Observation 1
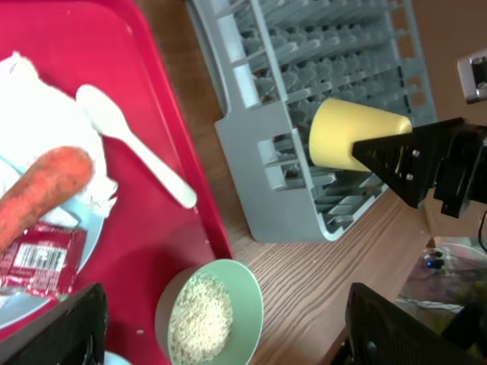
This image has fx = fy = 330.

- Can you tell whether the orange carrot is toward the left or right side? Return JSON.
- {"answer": "left"}
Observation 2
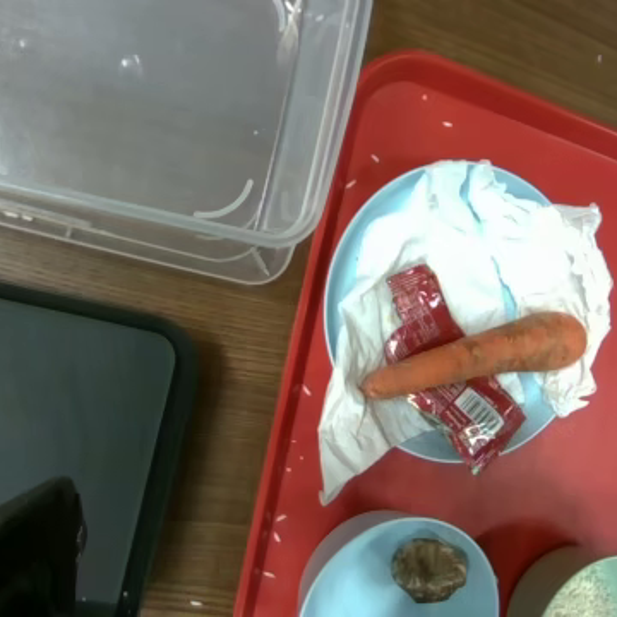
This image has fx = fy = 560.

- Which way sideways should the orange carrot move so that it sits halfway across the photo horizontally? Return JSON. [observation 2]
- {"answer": "left"}
